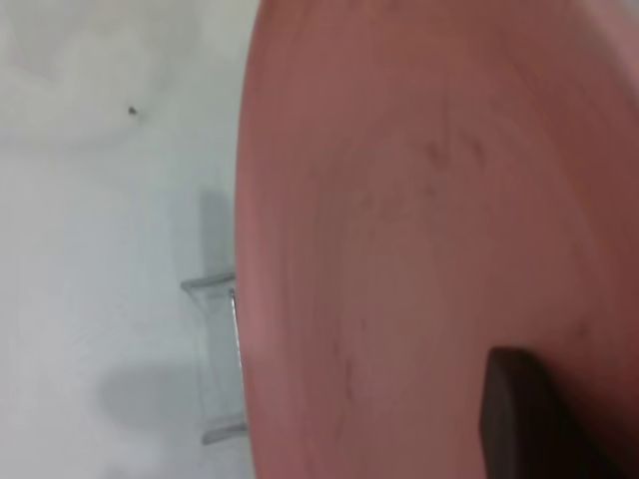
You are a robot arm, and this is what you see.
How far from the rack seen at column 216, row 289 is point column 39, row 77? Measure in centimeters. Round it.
It comes to 16 centimeters.
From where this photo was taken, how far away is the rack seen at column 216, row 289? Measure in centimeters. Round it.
The camera is 37 centimeters from the rack seen at column 216, row 289.
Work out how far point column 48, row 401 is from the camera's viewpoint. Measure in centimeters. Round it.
Maybe 32 centimeters.
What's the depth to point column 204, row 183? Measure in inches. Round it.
About 15 inches from the camera.
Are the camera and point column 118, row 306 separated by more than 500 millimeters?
no
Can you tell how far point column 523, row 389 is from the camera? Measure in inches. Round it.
Roughly 4 inches from the viewpoint.
